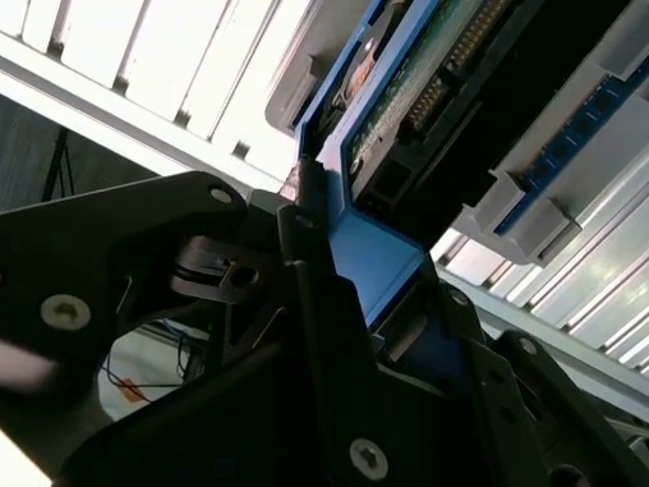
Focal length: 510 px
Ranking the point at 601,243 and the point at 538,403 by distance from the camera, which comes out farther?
The point at 601,243 sits farther back.
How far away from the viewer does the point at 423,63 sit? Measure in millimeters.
Looks like 125 millimeters.
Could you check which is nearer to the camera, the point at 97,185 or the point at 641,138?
That would be the point at 641,138.
